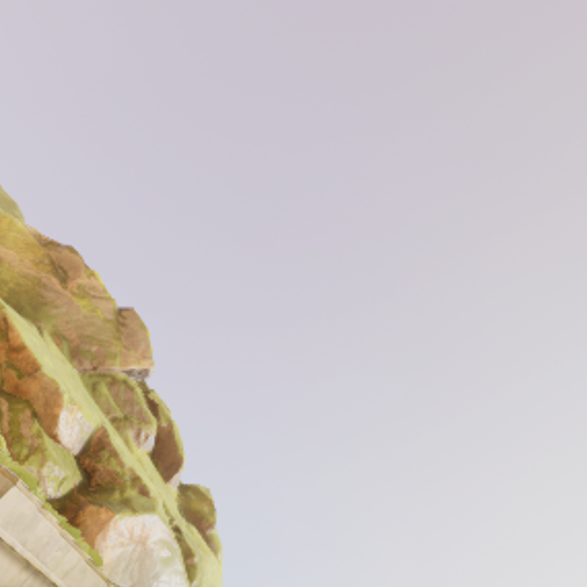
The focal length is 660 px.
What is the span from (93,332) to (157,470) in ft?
14.8

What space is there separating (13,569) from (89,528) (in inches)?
224

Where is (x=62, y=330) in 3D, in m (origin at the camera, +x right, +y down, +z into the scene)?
(-6.18, 1.28, 19.14)

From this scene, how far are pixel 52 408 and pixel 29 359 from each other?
131 centimetres

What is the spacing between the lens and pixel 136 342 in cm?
2073

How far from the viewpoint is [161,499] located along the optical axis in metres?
17.2

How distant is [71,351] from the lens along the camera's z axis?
62.1 feet

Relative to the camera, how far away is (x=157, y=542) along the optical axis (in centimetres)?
1565

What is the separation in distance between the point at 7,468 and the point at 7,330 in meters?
8.49

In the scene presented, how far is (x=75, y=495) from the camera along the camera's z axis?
1508 cm

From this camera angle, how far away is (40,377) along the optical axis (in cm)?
1541

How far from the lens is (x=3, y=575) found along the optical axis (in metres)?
8.39

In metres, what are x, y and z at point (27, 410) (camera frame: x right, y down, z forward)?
(-5.65, 2.72, 14.87)

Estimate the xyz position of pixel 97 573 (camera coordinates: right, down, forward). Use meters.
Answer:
(-3.21, 4.69, 10.68)

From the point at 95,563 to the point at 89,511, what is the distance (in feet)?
12.8

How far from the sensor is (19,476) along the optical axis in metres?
8.44

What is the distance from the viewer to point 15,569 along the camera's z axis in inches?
338
